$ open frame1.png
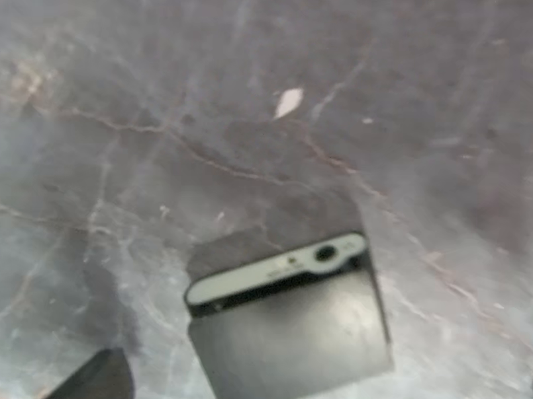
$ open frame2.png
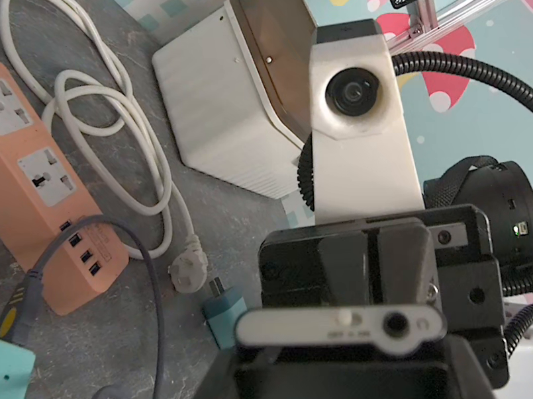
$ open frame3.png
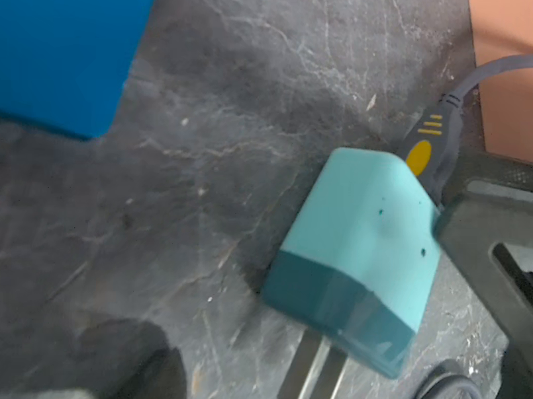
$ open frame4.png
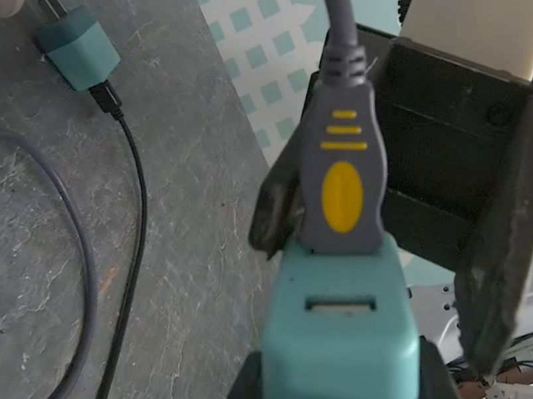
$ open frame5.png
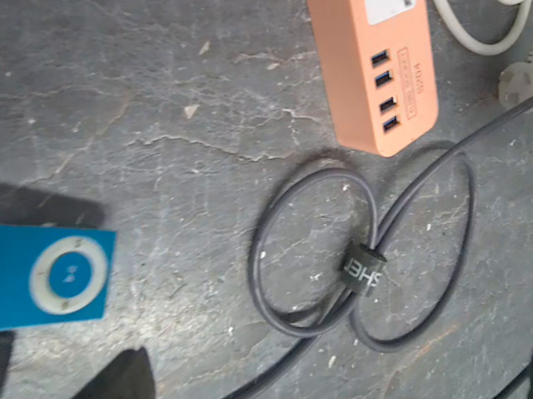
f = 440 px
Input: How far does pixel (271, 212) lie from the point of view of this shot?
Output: The camera is 21.2 cm from pixel (271, 212).
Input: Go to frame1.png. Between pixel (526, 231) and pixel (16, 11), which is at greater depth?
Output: That's pixel (526, 231).
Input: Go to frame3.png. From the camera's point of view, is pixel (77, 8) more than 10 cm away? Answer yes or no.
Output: No
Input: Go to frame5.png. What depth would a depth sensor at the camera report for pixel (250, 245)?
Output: It's roughly 21.6 cm from the lens.
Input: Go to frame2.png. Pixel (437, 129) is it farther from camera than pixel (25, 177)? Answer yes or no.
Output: Yes
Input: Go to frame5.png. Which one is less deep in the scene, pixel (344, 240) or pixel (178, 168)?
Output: I'd say pixel (178, 168).
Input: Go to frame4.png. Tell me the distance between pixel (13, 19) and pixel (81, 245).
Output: Around 14.6 cm, point to point.
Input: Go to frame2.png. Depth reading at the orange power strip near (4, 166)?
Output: 28.6 cm.
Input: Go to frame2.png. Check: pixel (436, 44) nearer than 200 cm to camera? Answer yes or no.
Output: Yes
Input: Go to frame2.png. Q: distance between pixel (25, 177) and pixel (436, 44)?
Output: Straight line: 82.1 cm.
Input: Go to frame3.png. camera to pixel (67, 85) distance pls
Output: 7.0 cm from the camera.
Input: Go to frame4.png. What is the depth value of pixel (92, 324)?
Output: Roughly 28.9 cm from the viewpoint.
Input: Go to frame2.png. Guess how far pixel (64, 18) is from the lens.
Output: That's 46.3 cm.
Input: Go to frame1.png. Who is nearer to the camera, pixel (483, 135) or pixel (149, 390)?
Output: Pixel (483, 135) is nearer the lens.
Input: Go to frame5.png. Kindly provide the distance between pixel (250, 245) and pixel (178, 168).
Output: Approximately 5.1 cm.
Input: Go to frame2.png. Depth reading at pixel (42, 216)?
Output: Depth: 29.5 cm.
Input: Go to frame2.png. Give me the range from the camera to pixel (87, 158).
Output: Maybe 36.9 cm.
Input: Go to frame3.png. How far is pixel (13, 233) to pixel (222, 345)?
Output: Estimated: 5.2 cm.
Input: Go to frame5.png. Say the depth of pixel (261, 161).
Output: Close to 20.7 cm.
